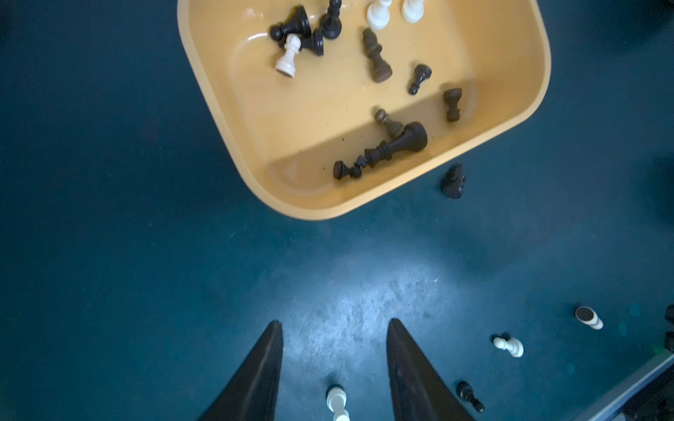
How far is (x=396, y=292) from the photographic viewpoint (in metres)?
0.220

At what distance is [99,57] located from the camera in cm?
17.6

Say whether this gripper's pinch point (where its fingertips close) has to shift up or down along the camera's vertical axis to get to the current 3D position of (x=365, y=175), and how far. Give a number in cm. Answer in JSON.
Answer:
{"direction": "up", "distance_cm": 7.4}

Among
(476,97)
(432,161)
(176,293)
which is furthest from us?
(476,97)

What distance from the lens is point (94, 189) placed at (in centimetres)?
17.5

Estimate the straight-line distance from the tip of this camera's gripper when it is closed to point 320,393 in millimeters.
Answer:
152

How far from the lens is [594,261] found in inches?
10.56

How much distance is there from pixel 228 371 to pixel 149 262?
0.103 metres

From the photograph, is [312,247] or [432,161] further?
[312,247]

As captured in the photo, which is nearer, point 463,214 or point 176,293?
point 176,293

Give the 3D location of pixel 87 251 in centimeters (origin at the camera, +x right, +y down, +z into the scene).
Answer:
(-18.3, 3.2, 17.4)

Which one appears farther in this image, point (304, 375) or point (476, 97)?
point (476, 97)

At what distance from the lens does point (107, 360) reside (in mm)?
175

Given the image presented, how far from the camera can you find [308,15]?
201mm

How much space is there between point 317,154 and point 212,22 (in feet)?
0.361

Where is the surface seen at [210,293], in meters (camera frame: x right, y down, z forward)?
(-0.099, 0.066, 0.190)

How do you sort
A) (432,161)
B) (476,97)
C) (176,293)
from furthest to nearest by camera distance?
(476,97), (176,293), (432,161)

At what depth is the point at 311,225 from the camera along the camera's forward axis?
205 mm

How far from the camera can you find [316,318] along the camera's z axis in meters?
0.206

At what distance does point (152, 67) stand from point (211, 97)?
0.321 feet

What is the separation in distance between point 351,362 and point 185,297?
0.150 meters

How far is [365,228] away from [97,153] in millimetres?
216

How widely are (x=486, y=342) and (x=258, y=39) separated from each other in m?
0.341

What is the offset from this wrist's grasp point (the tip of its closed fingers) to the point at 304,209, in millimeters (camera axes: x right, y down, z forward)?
(-18, -48, 45)

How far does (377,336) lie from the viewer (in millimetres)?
216

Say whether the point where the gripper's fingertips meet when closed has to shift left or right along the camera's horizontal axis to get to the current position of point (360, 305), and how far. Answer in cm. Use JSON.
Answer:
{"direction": "right", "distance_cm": 2.3}

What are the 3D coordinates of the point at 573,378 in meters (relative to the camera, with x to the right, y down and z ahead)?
(0.266, 0.181, 0.262)
